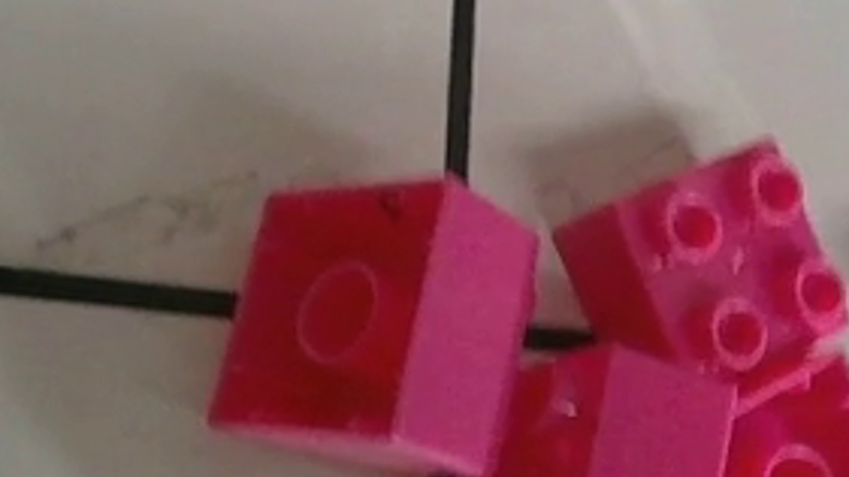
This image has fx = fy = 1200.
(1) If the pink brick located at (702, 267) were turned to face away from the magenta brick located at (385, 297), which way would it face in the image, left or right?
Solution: Right.
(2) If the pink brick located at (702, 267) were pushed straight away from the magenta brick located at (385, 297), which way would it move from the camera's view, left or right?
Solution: Right.
